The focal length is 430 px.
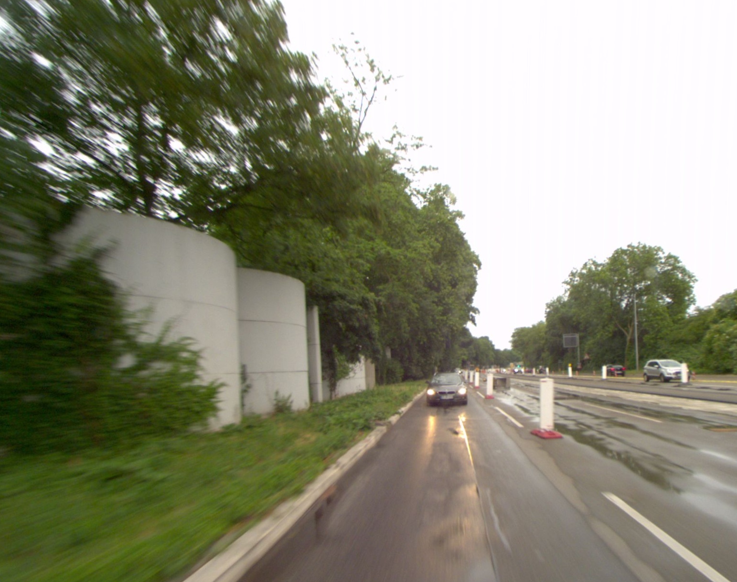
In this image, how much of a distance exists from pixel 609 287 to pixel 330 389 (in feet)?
157

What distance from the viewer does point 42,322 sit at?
8.31 meters

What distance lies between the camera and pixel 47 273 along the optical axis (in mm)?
8538

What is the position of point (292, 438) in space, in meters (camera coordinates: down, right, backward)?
(3.12, -1.55, -9.26)

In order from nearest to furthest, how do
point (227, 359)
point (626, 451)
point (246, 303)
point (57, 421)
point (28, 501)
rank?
point (28, 501), point (626, 451), point (57, 421), point (227, 359), point (246, 303)

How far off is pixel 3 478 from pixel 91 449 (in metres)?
1.36

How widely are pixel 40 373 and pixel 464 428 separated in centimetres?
848

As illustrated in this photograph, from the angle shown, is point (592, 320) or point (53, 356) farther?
point (592, 320)

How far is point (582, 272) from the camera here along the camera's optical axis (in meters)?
56.1

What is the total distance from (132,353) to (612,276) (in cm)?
5684

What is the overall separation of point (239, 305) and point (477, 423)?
754cm

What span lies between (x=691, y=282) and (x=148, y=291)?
61.1m

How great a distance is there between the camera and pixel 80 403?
8.25 m

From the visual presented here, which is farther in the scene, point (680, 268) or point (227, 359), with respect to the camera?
point (680, 268)

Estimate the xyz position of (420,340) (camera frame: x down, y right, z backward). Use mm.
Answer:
(6134, 6762, -53491)

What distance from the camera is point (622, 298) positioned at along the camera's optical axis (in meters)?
60.0

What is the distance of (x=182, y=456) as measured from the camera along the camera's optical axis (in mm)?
7633

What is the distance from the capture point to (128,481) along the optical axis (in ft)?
16.8

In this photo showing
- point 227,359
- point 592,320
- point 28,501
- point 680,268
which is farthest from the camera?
point 592,320

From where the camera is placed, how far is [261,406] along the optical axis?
13059mm

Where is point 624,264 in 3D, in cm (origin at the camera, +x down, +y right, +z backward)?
(-376, 3332, -5296)

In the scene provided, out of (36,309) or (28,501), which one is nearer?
(28,501)

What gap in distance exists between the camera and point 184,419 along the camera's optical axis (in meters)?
9.06
